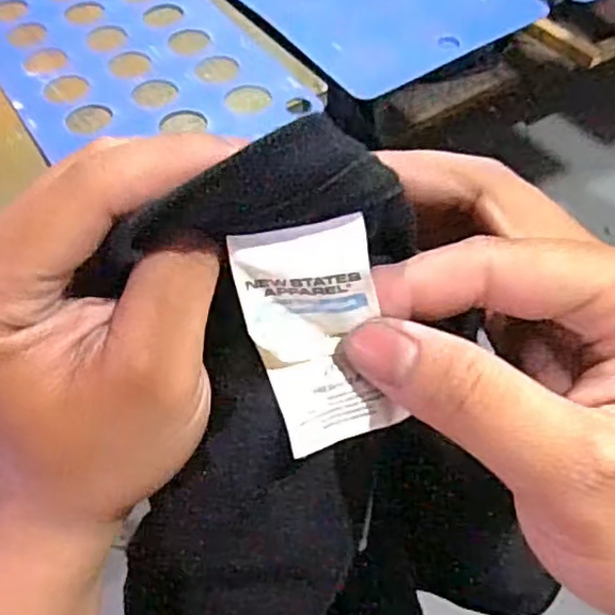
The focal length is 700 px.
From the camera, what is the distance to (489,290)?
0.523ft

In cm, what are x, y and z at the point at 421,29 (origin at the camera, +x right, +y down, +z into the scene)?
(10.0, -25.0, 64.6)

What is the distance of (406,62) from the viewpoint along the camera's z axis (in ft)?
2.043

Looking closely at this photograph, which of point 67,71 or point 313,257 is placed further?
point 67,71

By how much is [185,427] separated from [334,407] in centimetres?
3.4

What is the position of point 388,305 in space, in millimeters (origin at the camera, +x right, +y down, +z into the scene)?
(17, 0, 160)

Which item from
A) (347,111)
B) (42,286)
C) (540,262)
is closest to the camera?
(42,286)

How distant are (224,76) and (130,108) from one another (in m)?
0.088

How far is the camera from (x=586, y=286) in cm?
15.4

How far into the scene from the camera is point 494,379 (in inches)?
5.70

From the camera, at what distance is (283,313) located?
0.159 metres

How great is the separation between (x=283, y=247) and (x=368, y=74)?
50.1 cm

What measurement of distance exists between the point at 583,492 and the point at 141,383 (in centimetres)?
8.6

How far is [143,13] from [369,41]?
0.717ft

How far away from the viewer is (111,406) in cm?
14.2

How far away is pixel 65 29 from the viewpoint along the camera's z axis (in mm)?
648

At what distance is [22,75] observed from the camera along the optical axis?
0.602 m

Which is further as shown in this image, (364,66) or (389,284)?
(364,66)

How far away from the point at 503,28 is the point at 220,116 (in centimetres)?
26.9

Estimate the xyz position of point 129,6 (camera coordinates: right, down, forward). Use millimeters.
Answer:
(-174, -295, 667)

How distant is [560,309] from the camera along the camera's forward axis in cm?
15.8

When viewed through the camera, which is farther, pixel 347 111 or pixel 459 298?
pixel 347 111

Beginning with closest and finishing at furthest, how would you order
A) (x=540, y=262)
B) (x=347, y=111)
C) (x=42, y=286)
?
(x=42, y=286)
(x=540, y=262)
(x=347, y=111)
